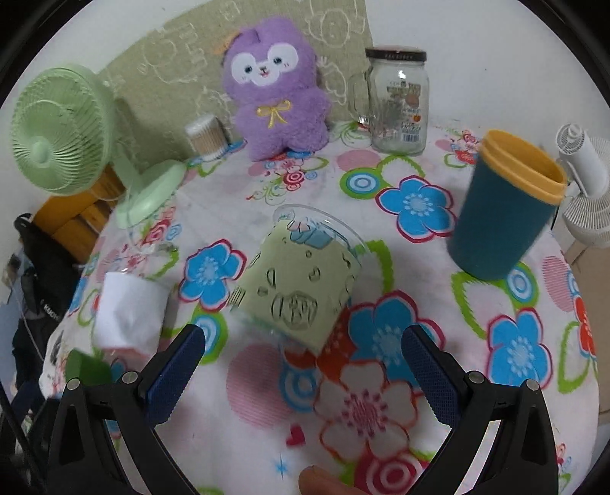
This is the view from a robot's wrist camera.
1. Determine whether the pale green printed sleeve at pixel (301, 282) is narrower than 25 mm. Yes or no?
no
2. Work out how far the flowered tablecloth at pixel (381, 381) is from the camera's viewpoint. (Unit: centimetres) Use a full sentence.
Measured from the camera, the flowered tablecloth at pixel (381, 381) is 13.6 cm away.
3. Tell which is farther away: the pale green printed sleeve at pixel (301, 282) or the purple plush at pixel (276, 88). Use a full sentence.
When the pale green printed sleeve at pixel (301, 282) and the purple plush at pixel (276, 88) are compared by camera distance, the farther is the purple plush.
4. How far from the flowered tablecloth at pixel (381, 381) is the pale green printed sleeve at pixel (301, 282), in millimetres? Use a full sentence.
Between the pale green printed sleeve at pixel (301, 282) and the flowered tablecloth at pixel (381, 381), the distance is 89 mm.
